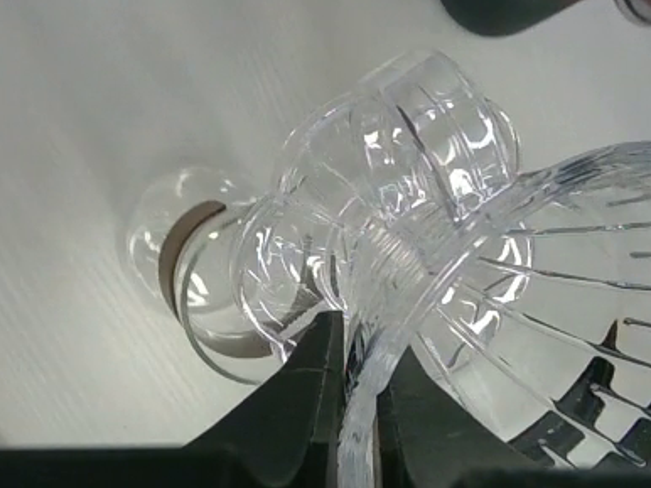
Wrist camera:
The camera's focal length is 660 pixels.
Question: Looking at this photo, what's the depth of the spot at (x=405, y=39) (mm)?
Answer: 403 millimetres.

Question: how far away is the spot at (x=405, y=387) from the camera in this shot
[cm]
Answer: 10.0 centimetres.

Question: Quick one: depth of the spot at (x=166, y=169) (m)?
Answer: 0.361 metres.

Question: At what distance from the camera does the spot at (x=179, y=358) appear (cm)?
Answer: 38.1 centimetres.

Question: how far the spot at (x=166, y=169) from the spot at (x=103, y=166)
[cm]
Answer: 3.2 centimetres.

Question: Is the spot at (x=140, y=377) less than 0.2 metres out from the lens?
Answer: No.

